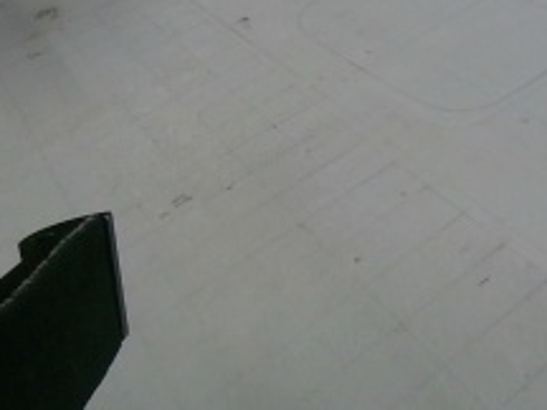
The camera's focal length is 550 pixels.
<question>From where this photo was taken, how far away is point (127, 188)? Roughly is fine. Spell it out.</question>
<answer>twenty-five centimetres</answer>
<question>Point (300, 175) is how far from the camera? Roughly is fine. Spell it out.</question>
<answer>twenty-three centimetres</answer>
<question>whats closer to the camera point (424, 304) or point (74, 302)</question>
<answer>point (74, 302)</answer>
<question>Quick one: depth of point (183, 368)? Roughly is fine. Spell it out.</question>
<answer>eighteen centimetres</answer>
